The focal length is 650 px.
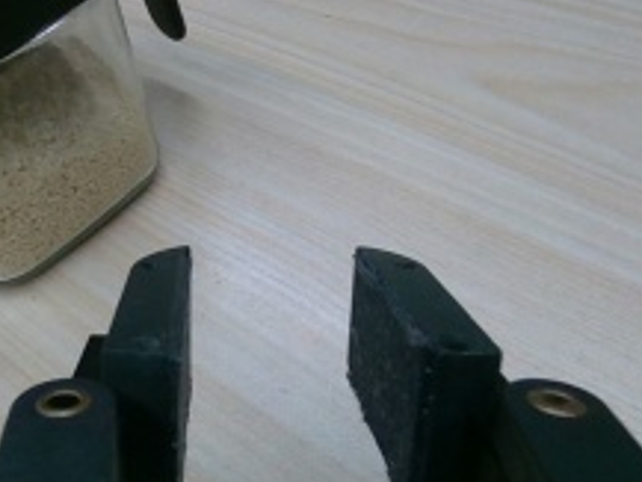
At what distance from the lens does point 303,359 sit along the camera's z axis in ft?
0.530

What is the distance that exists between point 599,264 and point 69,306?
5.57 inches

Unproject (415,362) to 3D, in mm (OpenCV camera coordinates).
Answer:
(11, 14, 77)

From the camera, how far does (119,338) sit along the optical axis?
0.236ft

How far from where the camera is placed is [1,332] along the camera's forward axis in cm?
16.6

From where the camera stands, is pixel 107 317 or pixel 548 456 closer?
pixel 548 456

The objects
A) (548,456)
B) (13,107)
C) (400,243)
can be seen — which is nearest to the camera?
(548,456)

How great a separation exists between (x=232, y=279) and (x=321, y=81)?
0.088 m

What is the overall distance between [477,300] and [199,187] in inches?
3.45

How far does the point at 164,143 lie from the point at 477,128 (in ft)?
0.330

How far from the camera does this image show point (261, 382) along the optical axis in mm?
158

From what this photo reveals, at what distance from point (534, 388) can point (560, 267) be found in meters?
0.110

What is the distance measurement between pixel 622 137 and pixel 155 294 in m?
0.170

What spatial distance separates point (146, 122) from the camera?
0.596ft

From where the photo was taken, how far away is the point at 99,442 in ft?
0.197

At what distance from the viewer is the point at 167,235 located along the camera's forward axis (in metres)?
0.187

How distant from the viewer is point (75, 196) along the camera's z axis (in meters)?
0.170

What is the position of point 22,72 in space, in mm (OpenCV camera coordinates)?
(-68, -39, 139)

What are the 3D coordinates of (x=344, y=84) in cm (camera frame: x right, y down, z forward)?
(0.7, -5.4, 22.7)

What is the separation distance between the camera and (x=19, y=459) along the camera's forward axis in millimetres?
56

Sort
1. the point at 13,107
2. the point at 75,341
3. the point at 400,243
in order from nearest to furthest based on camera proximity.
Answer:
the point at 13,107
the point at 75,341
the point at 400,243

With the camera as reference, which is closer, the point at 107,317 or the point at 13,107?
the point at 13,107

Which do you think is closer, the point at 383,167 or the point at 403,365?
the point at 403,365
